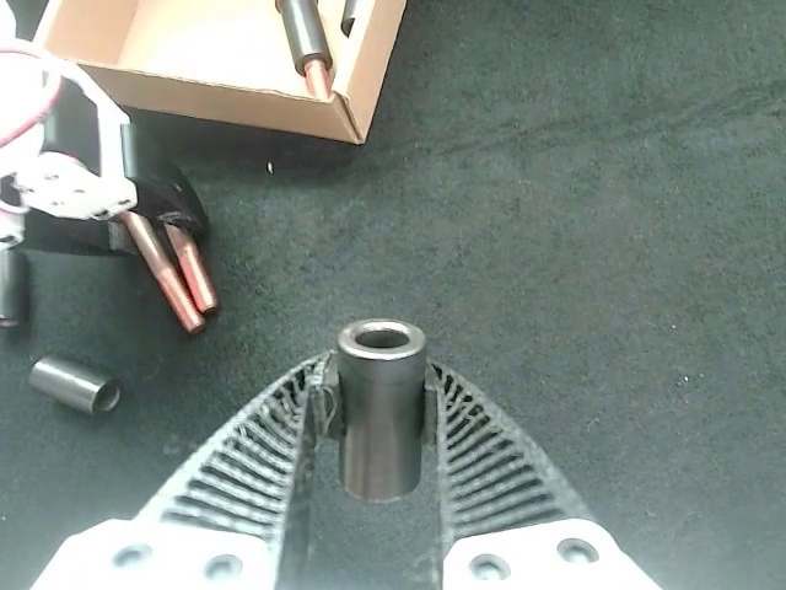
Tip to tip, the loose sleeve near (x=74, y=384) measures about 4.0 centimetres.
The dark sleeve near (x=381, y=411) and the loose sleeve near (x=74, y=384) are 18.3 centimetres apart.
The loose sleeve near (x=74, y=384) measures 1.8 centimetres across.
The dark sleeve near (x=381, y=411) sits 12.3 centimetres from the camera.
